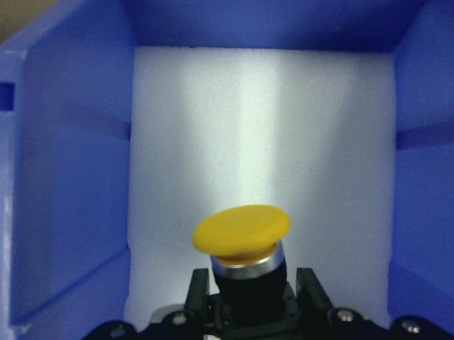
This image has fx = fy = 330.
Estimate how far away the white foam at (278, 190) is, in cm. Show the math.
Real size ≈ 17.2 cm
Endpoints: (129, 186), (392, 194)
Size in the image = √((392 − 129)² + (194 − 186)²) = 263 px
Distance = focal length × real size ÷ size in the image = 330 × 17.2 ÷ 263 = 21.6 cm
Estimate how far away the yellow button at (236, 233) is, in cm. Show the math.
Real size ≈ 4.0 cm
Endpoints: (193, 241), (290, 225)
Size in the image = √((290 − 193)² + (241 − 225)²) = 98 px
Distance = focal length × real size ÷ size in the image = 330 × 4.0 ÷ 98 = 13.5 cm
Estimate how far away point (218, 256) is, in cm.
13.1
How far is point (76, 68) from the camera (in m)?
0.15
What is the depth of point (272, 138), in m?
0.22
